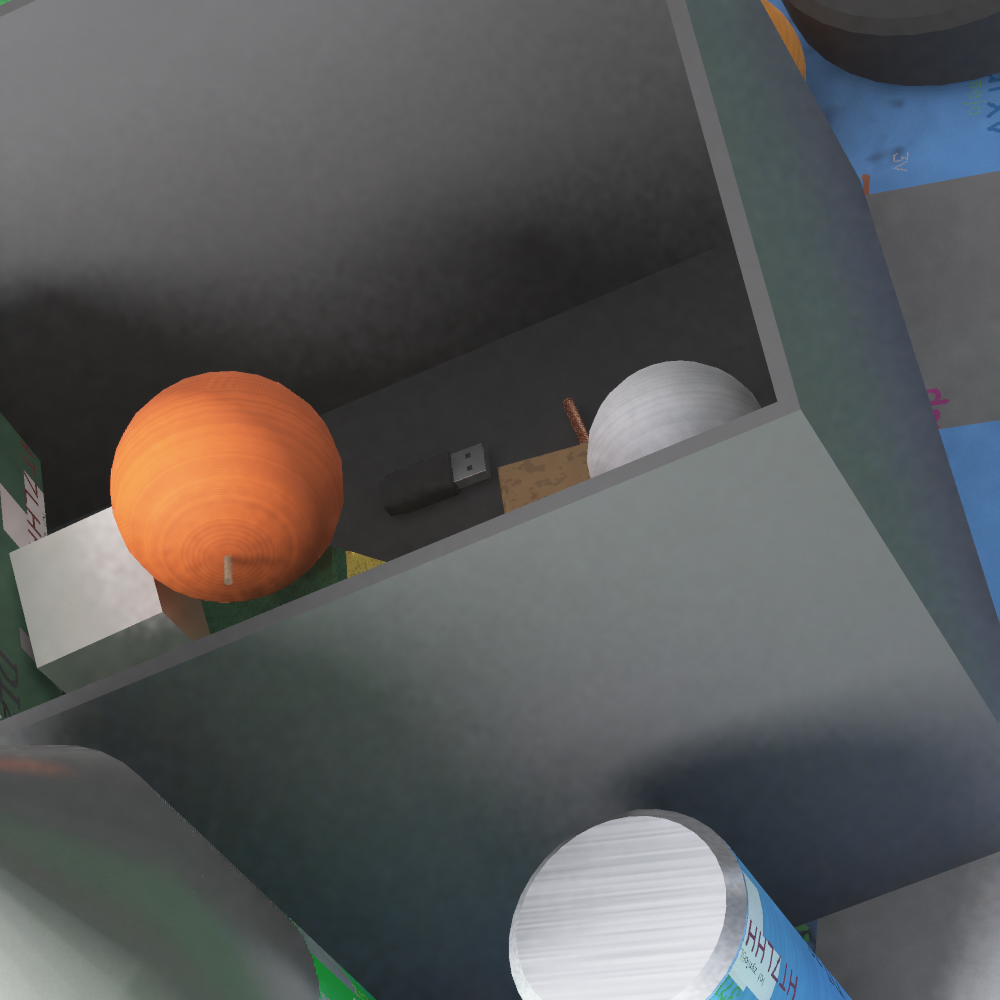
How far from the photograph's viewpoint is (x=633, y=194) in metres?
1.113

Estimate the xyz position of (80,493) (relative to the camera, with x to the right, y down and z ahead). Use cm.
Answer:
(-14.6, -0.2, 118.5)

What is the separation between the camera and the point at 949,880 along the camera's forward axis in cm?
97.7

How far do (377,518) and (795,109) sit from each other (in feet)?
0.682

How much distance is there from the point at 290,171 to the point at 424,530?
13.0 cm

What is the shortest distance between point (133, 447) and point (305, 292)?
0.147m

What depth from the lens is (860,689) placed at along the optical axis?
900 mm

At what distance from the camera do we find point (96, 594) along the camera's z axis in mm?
1026

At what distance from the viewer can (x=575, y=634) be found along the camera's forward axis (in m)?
0.861

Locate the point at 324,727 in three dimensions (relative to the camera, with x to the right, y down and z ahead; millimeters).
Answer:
(-45, 59, 875)

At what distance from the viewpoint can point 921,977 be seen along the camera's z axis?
96.4 cm

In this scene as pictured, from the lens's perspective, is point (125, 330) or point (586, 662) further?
point (125, 330)

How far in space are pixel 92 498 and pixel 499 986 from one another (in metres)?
0.283

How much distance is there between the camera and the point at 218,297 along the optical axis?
3.672 feet

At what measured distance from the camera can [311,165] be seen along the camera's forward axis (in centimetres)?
107.9

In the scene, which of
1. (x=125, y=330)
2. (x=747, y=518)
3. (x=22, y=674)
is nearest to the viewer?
(x=747, y=518)

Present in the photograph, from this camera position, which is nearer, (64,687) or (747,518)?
(747,518)

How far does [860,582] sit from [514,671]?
0.091 m

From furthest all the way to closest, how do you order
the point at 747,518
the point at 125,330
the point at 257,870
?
the point at 125,330
the point at 257,870
the point at 747,518

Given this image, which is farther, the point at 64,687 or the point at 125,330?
the point at 125,330

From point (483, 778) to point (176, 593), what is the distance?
17.0cm

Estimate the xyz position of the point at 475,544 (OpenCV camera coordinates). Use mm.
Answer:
(-6, 11, 826)

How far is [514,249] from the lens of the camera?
44.25 inches
